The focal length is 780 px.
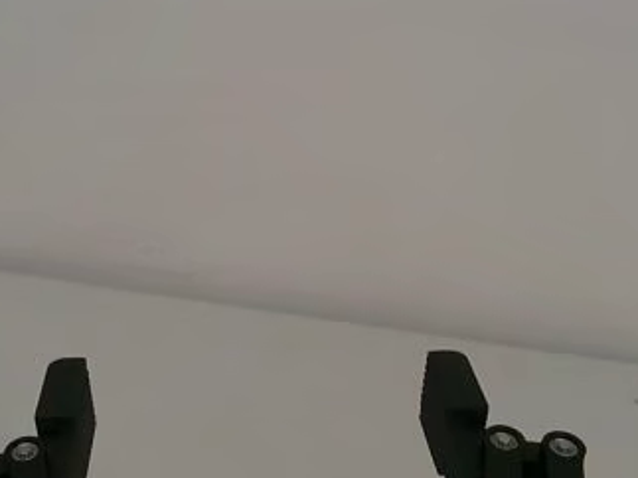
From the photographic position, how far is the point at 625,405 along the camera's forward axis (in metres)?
0.392

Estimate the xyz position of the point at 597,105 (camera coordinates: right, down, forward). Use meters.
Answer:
(0.126, -0.061, 0.377)

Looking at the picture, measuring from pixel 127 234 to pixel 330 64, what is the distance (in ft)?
0.503

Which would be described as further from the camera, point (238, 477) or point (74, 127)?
point (74, 127)

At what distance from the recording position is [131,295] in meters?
0.441

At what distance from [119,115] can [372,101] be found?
5.19 inches

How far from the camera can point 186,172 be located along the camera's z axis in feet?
1.373

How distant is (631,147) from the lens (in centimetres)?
38.5

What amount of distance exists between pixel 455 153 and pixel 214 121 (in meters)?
0.122

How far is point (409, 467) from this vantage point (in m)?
0.341

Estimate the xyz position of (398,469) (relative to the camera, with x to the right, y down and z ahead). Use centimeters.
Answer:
(3.4, 10.1, 33.9)

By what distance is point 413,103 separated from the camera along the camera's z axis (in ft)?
1.263

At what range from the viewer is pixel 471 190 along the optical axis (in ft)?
1.322

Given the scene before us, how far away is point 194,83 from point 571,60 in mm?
177

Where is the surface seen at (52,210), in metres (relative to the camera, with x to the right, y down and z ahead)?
(-0.155, -0.017, 0.440)

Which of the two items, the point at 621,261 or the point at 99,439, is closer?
the point at 99,439

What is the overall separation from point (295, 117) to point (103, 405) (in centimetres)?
17.0

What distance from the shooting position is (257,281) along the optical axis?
0.445m

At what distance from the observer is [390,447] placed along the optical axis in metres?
0.351

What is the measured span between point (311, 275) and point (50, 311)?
0.481 ft
